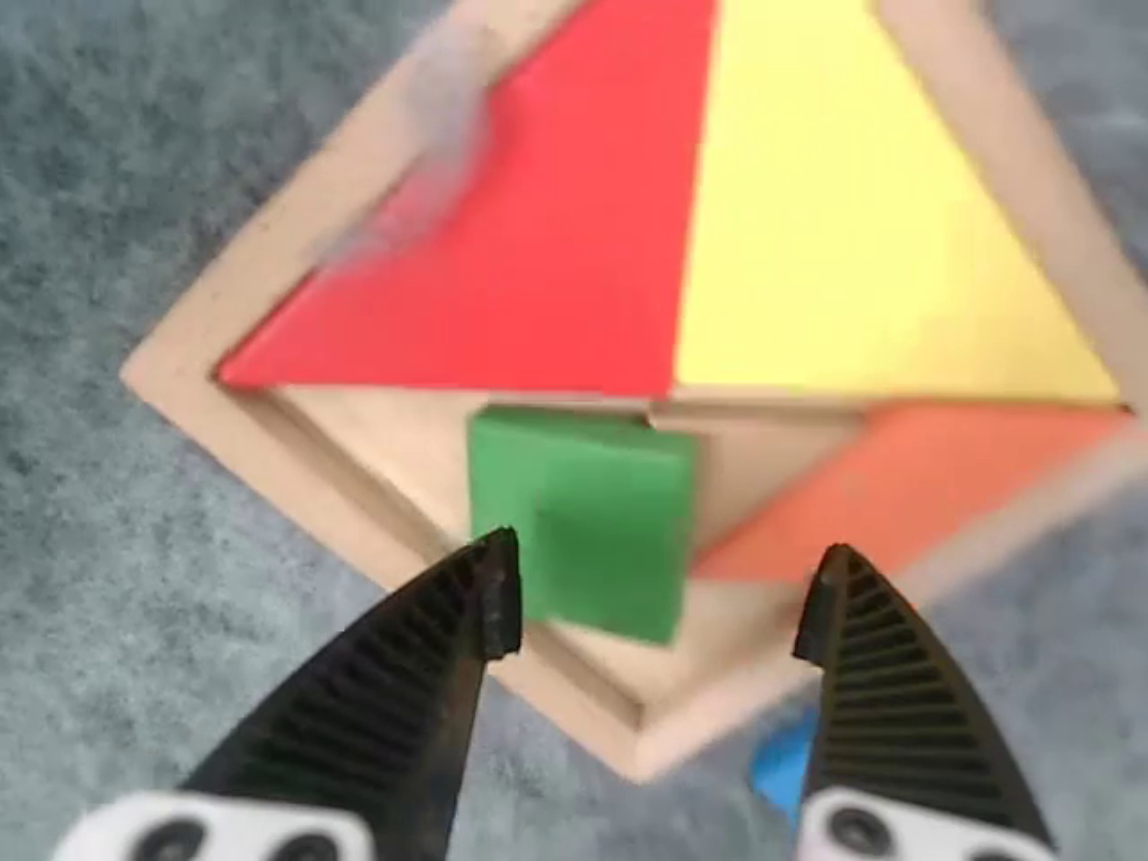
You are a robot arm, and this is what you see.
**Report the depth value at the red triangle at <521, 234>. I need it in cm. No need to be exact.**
About 11 cm.

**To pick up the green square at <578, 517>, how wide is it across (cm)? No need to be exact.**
About 4 cm.

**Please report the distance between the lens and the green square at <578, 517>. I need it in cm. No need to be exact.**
About 13 cm.

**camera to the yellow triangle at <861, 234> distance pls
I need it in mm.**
About 113 mm.

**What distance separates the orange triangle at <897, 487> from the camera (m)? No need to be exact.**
About 0.13 m.

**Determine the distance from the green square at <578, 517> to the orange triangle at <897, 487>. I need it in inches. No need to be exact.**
About 2 in.

